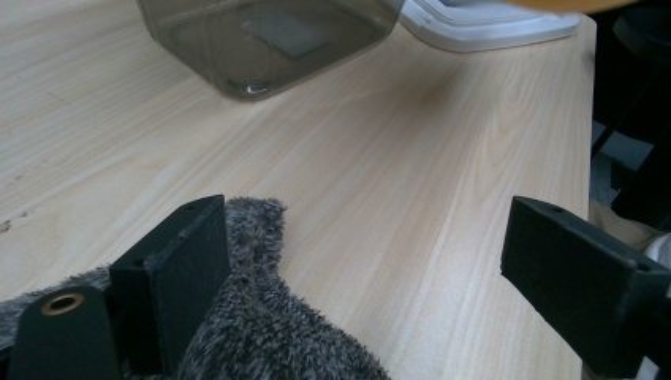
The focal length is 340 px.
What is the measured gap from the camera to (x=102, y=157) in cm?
19.2

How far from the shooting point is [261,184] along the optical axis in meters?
0.20

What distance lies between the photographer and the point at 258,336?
106 mm

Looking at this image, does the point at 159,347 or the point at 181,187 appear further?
the point at 181,187

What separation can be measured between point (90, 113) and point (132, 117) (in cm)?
2.4

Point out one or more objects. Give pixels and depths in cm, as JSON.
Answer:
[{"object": "grey plush", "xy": [261, 317], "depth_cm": 11.6}]

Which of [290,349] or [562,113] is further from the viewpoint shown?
[562,113]

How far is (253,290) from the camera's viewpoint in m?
0.13

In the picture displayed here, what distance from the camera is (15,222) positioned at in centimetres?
16.1

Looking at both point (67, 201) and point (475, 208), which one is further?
point (475, 208)

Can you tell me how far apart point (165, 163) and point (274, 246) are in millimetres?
87

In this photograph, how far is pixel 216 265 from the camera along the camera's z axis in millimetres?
89

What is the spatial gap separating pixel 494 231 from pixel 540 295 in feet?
0.46

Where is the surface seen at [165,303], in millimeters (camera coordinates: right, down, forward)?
(-33, 22, 66)

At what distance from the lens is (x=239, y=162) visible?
0.21 metres

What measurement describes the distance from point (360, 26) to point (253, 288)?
0.23m

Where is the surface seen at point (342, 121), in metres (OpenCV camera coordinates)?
(0.005, -0.049, 0.246)

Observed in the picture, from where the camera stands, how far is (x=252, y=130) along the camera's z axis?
0.737ft
